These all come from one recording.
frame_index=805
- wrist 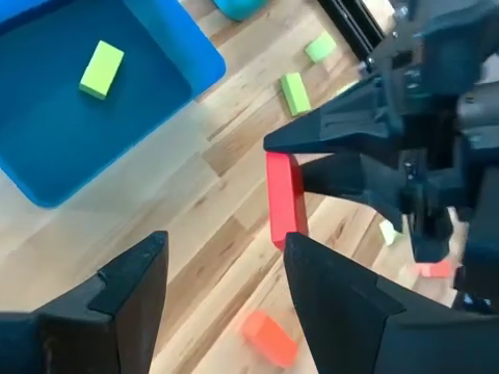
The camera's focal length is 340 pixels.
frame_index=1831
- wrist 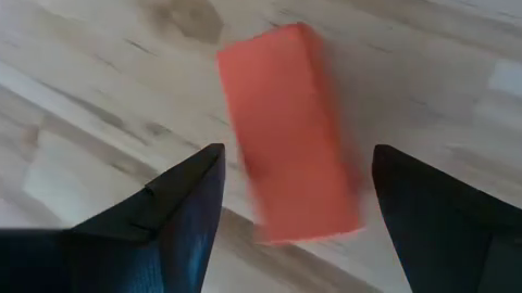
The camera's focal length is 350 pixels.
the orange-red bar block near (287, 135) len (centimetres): 6
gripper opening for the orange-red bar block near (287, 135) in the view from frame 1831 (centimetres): 3
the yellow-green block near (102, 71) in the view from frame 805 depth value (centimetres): 37
